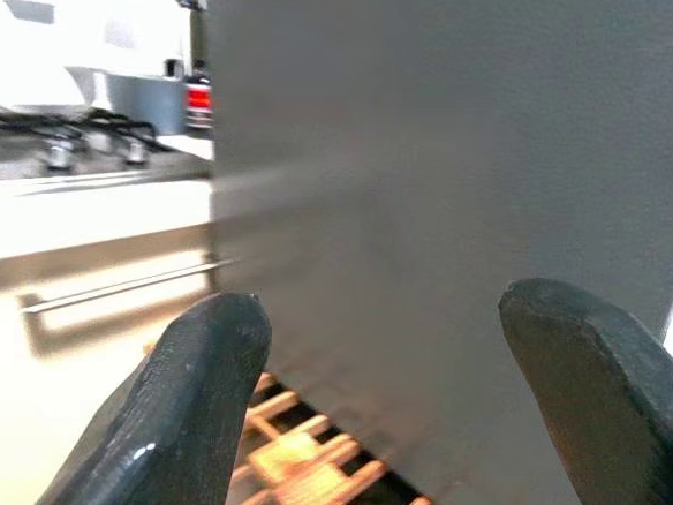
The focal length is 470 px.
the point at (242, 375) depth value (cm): 8.6
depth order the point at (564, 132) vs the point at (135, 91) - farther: point at (135, 91)
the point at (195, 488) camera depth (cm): 6.4
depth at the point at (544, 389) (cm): 8.6
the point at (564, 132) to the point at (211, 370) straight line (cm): 21.2
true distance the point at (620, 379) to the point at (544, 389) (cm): 2.5
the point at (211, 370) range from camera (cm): 6.9
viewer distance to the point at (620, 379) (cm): 6.2
